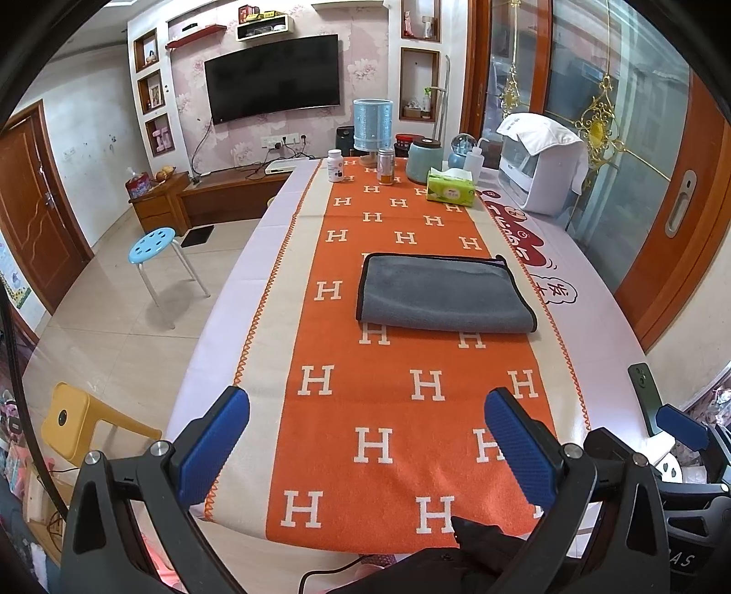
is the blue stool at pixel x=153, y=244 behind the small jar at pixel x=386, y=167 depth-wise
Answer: yes
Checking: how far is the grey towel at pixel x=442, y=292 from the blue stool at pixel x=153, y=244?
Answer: Just about 145.8 centimeters.
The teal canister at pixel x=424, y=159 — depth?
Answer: 74.9 centimeters.
